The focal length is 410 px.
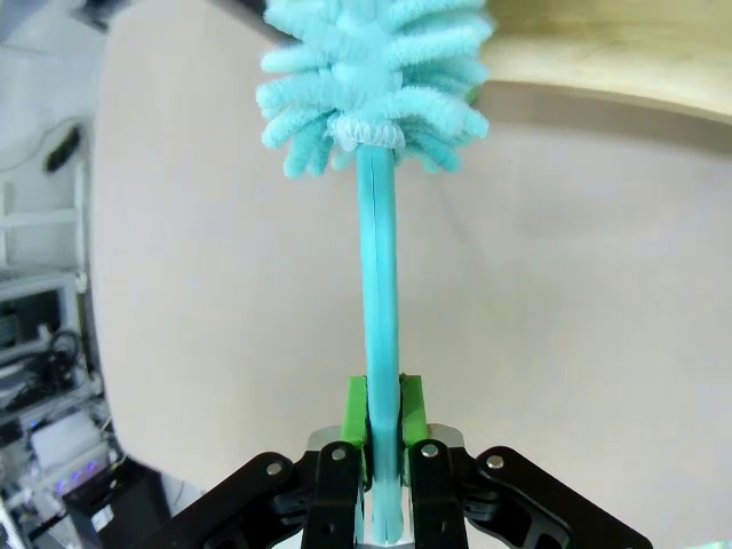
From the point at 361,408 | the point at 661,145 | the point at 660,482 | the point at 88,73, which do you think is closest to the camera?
the point at 361,408

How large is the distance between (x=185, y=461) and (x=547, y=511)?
1.624ft

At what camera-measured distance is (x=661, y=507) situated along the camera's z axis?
30.6cm

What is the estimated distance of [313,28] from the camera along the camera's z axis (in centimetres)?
10.9

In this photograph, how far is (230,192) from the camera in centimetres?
37.1

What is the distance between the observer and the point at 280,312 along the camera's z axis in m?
0.377

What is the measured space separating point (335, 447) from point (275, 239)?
28.1 cm

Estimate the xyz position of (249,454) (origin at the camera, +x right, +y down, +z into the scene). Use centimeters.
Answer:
(-13.5, 19.1, 42.0)

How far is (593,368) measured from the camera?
30.9cm

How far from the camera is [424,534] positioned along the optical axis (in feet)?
0.255

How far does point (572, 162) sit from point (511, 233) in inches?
2.96

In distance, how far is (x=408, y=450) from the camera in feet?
0.355

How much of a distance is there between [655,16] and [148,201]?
46.3cm

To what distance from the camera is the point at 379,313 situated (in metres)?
0.120

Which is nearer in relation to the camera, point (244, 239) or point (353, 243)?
point (353, 243)

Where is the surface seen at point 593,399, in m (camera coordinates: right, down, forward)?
(0.190, 0.101, 0.313)

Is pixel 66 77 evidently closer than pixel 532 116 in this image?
No

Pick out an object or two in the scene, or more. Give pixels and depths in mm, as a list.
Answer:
- teal fluffy duster (372, 80): 113 mm
